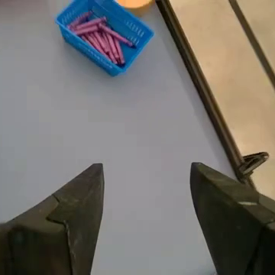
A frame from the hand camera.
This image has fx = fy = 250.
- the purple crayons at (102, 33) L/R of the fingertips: left
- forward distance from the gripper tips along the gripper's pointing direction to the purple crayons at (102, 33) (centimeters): 43.8
